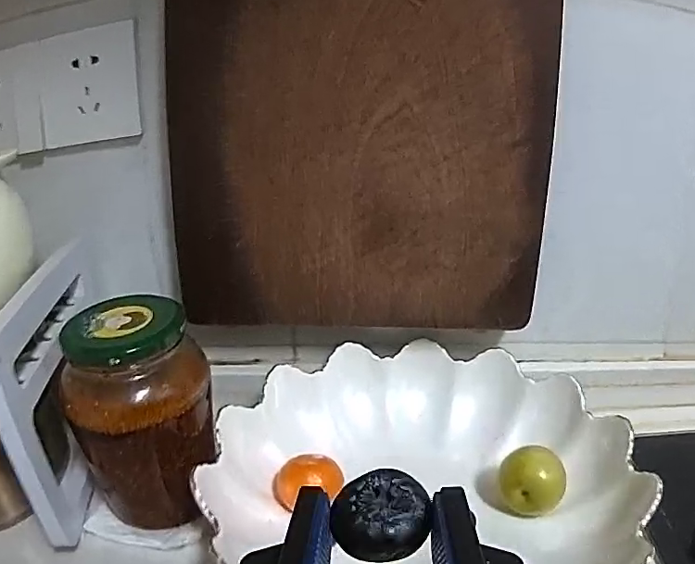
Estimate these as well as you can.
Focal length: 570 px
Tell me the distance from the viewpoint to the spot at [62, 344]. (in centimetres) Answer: 31.4 centimetres from the camera.
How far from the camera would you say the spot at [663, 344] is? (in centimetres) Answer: The spot at [663, 344] sits about 47.2 centimetres away.
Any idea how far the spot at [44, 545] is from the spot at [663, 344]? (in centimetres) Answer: approx 55.0 centimetres
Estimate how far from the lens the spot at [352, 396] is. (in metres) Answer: 0.439 metres.
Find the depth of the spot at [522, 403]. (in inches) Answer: I'd say 16.7 inches.
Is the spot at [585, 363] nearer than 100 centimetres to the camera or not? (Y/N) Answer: Y
